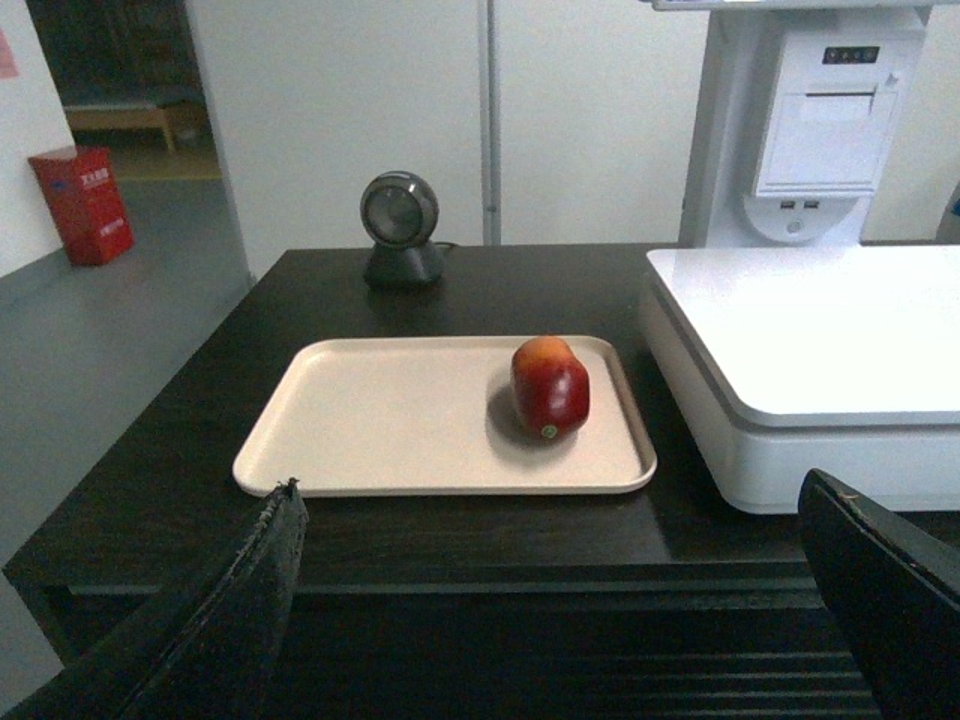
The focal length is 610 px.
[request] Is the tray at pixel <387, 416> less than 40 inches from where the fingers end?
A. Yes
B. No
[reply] A. Yes
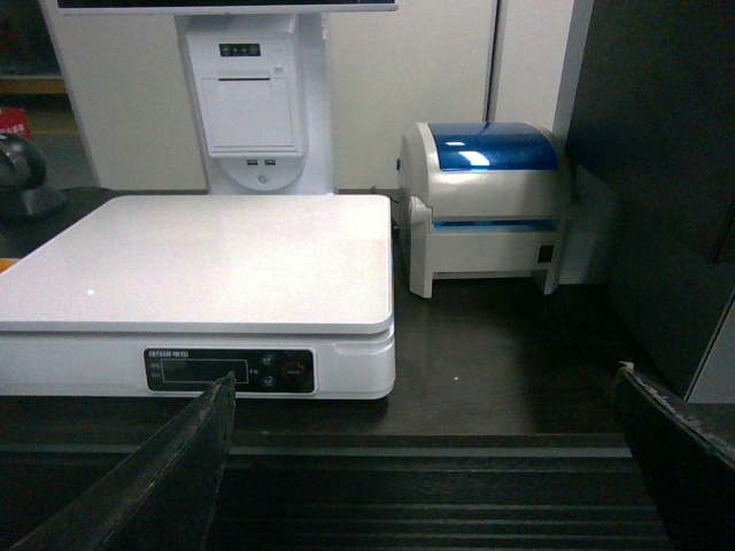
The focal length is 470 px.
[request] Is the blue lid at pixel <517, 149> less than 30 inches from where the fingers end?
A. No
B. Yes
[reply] B. Yes
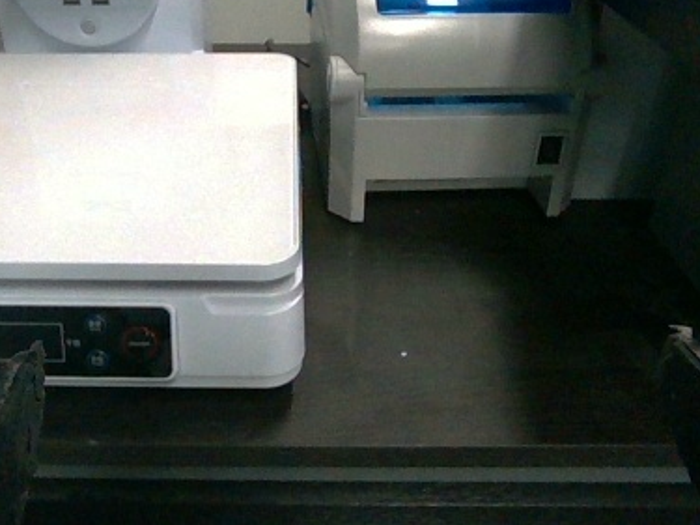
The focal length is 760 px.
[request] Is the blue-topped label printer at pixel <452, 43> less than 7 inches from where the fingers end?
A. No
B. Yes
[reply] A. No
